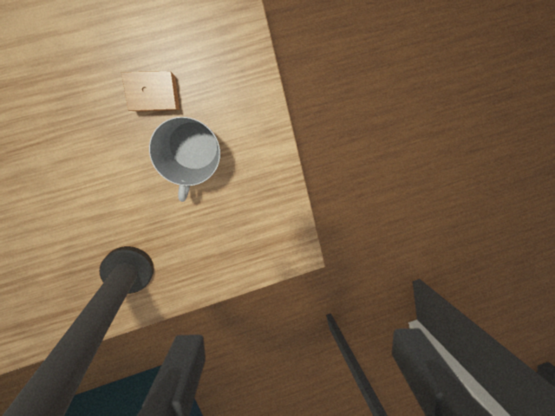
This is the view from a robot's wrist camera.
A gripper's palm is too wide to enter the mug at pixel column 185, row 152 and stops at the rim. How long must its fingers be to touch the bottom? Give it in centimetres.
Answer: 11 cm.
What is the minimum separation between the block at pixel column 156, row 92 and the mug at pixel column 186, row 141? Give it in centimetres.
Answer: 2 cm.
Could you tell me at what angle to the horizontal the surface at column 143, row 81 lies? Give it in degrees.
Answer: 0°.
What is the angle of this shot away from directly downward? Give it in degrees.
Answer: 19°.
